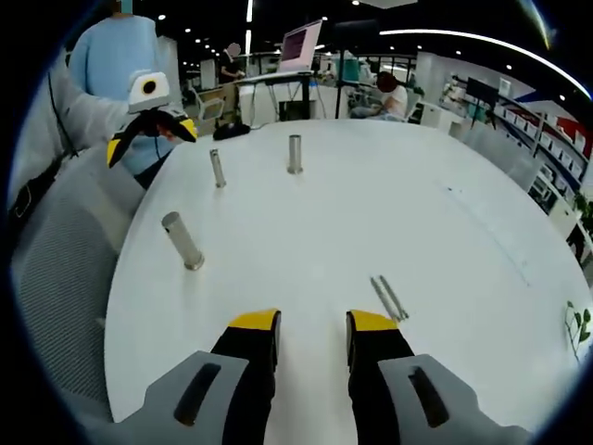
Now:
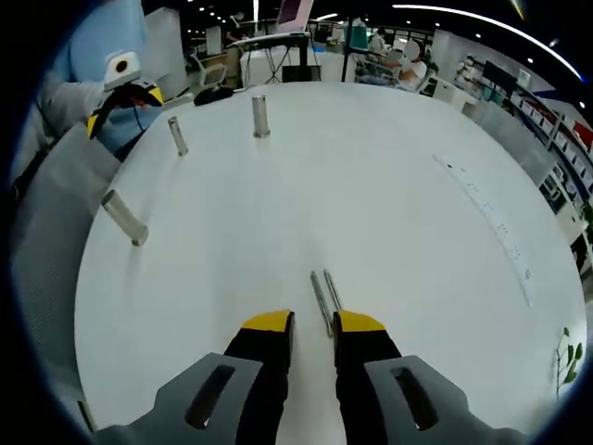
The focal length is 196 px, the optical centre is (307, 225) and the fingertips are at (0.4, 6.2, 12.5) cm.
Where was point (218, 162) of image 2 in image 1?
[263, 195]
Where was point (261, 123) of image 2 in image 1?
[296, 161]
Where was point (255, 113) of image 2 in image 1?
[291, 151]
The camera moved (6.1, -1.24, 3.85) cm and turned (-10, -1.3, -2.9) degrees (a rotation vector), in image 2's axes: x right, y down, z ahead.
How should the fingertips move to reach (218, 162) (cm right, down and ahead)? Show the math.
In image 1: (263, 195)
Lens distortion: too large to triangulate
Depth by eye ≈ 22.9 cm
Right of the camera ≈ -11.7 cm
Down from the camera ≈ -8.2 cm
From the fingertips = (right, down, depth) - fingertips = (-11.7, -8.2, 22.9) - (0.4, 6.2, 12.5) = (-12.1, -14.4, 10.4) cm
If I closed now, would that point be between the fingertips? no
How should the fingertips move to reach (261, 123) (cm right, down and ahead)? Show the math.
In image 1: (296, 161)
Lens distortion: too large to triangulate
Depth by eye ≈ 24.8 cm
Right of the camera ≈ -6.5 cm
Down from the camera ≈ -14.5 cm
From the fingertips = (right, down, depth) - fingertips = (-6.5, -14.5, 24.8) - (0.4, 6.2, 12.5) = (-6.9, -20.7, 12.3) cm
If I closed now, would that point be between the fingertips? no
